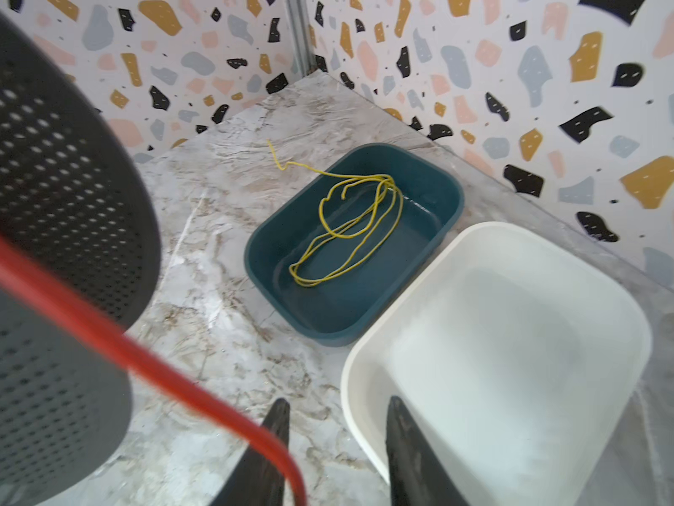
Query: If the robot picked up the white tray near column 510, row 345 and carried it over to the grey perforated spool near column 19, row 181, would it move up or down in the image?
Result: up
Query: To line up with the gripper, should the grey perforated spool travel right or left across the picture?
Result: right
Query: Assuming the grey perforated spool stays put, should the teal bin near column 331, row 311 be carried down or up in the picture to reach it?
Result: up
Query: Looking at the image, are the gripper's fingertips to the left or to the right of the white tray near column 510, row 345?
Result: left
Query: From the camera's view, to reach the teal bin near column 331, row 311, which way must the grey perforated spool travel horizontally?
Result: right
Query: Using the grey perforated spool as the baseline, is the teal bin near column 331, row 311 farther from the camera or closer to it?
Result: farther
